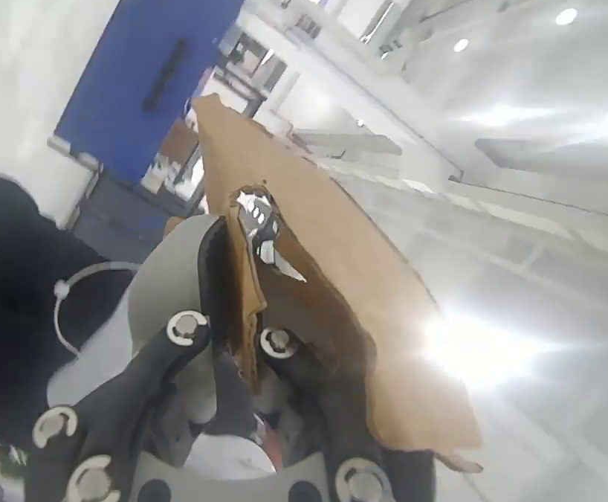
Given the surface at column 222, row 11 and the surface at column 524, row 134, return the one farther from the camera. surface at column 524, row 134
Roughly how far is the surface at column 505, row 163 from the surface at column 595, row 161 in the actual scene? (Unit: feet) 4.9
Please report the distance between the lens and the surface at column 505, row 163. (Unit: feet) 21.4
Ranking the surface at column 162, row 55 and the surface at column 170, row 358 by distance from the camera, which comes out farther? surface at column 162, row 55
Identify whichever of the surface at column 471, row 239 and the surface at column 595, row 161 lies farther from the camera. surface at column 471, row 239
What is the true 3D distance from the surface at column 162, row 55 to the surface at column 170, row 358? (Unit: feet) 2.2
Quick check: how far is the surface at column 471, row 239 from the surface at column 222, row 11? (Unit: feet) 22.5
